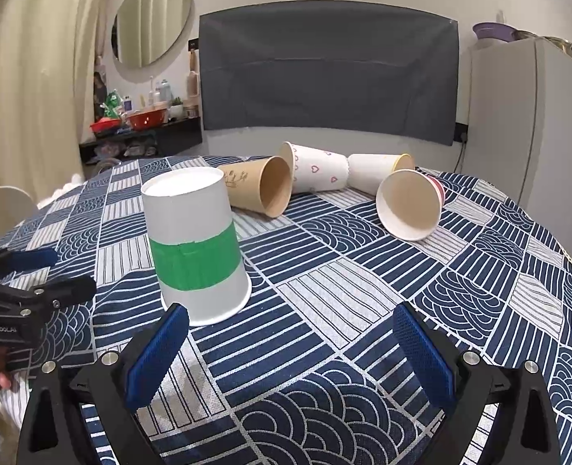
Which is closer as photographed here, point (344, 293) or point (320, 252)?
point (344, 293)

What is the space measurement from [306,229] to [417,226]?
121mm

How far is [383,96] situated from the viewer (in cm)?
85.8

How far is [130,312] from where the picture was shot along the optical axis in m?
0.159

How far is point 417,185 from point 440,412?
20.7 centimetres

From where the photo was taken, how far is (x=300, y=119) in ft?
3.228

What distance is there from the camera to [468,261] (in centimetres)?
20.9

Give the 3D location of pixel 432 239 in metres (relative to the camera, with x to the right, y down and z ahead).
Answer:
(0.164, 0.008, 0.248)

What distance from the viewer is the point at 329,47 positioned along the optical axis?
805 millimetres

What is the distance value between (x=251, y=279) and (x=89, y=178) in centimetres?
130.4

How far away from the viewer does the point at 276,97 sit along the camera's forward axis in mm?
956

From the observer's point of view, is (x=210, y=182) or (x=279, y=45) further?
(x=279, y=45)

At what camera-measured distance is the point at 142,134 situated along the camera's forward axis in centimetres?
84.2

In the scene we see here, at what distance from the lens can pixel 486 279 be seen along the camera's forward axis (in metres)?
0.186

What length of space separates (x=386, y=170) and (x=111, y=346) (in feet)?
1.106

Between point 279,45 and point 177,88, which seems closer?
point 279,45

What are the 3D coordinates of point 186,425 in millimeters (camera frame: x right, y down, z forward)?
(-51, 99, 94)

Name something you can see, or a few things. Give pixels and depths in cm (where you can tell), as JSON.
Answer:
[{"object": "tan cup", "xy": [256, 190], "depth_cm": 25.7}, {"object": "fridge", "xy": [534, 133]}]
